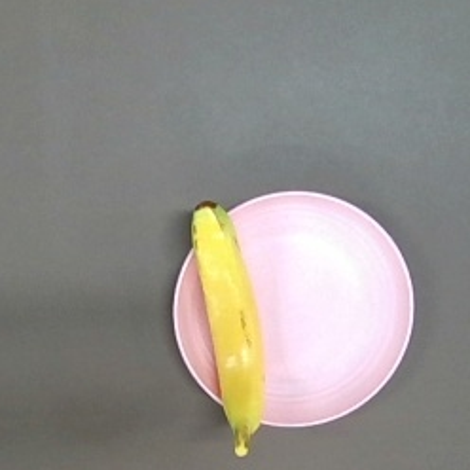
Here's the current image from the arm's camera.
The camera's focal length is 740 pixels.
Quick check: is the banana more than 7.7 cm wide? Nope
If the banana stays put, which way does the pink plate at x=326, y=270 go to reach it, right or left? Left
